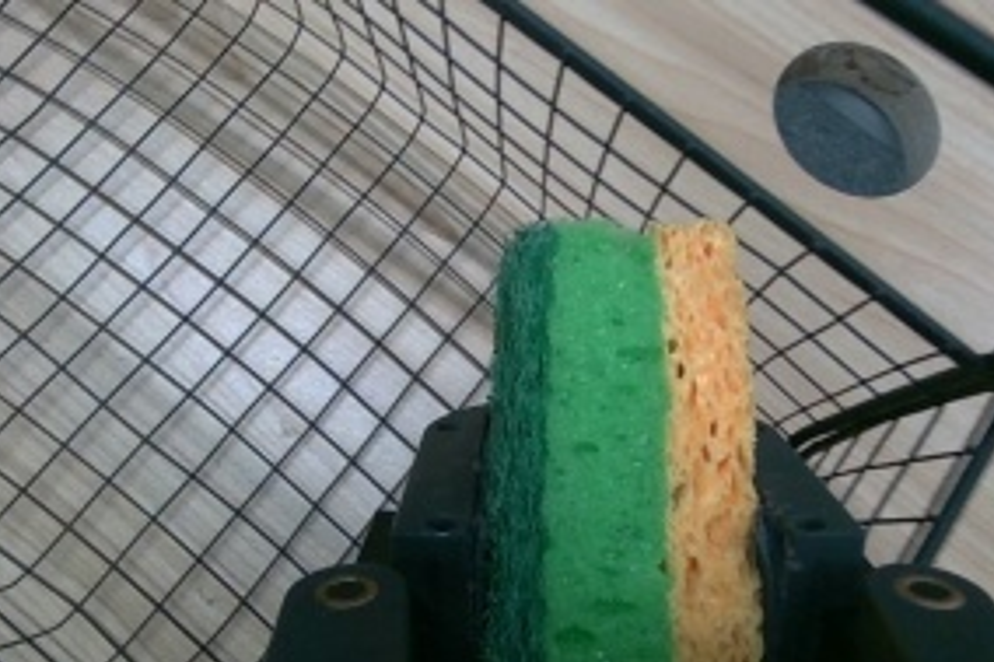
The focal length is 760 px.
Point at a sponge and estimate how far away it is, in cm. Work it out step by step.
Location: (621, 621)
Opposite edges: (489, 528), (752, 534)
Apparent span = √((752 - 489)² + (534 - 528)²) = 263 px
True span ≈ 2.7 cm
Distance from the camera = focal length · true span / apparent span = 760 · 2.7 / 263 = 7.8 cm
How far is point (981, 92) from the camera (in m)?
0.219
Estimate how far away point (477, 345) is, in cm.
18.7
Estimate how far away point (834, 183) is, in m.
0.221
